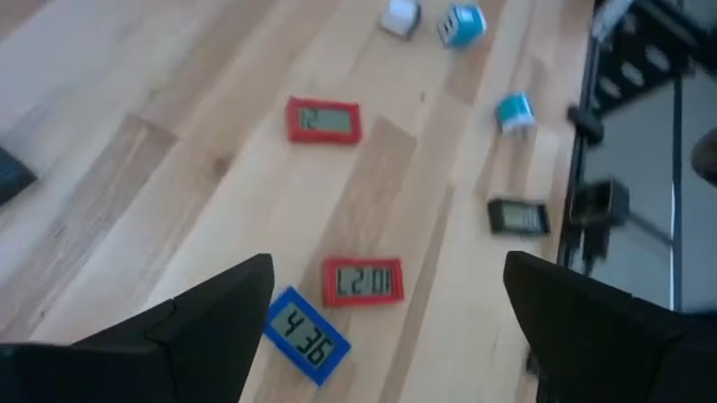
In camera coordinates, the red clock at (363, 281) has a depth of 28.4 centimeters.
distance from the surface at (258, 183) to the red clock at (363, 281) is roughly 11.4 centimeters
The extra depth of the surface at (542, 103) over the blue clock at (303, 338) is 19.4 centimeters.
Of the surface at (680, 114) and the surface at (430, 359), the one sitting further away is the surface at (680, 114).
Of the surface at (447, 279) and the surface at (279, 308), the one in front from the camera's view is the surface at (279, 308).
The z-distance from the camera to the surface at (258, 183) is 29.0 centimeters.
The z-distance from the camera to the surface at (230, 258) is 26.6 centimeters.
